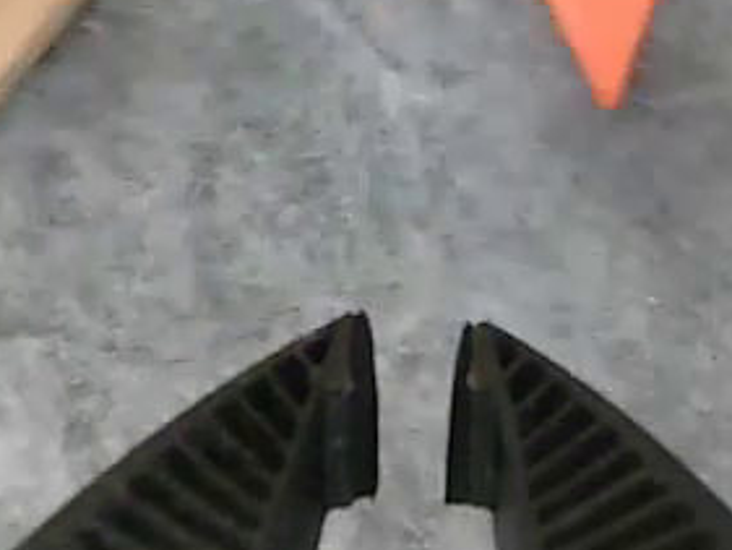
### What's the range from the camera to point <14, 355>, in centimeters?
Around 18.5 cm.

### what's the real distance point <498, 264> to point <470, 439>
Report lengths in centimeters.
Around 6.2 cm.

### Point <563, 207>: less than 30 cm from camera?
Yes.

